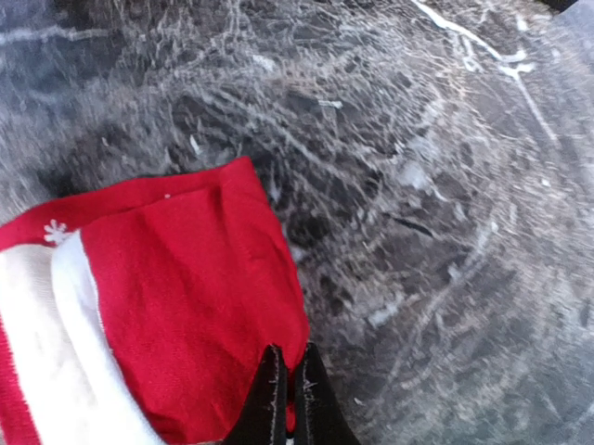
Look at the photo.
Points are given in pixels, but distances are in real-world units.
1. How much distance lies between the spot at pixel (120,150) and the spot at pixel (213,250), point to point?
5.2 centimetres.
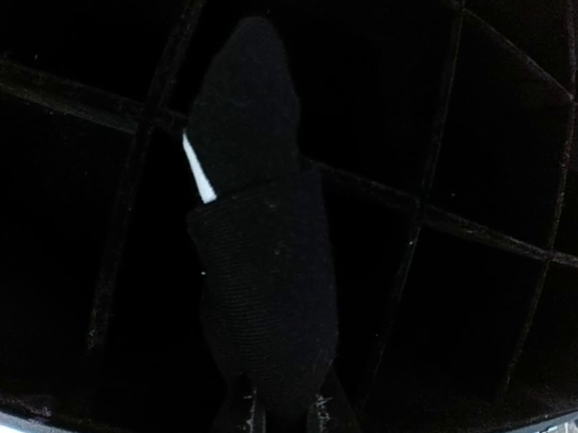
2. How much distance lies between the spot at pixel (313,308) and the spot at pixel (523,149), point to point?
14.7 centimetres.
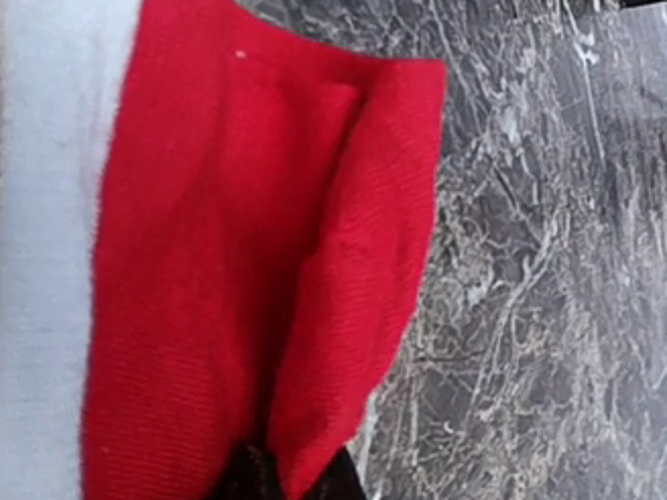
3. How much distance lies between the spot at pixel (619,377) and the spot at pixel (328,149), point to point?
22.3 centimetres.
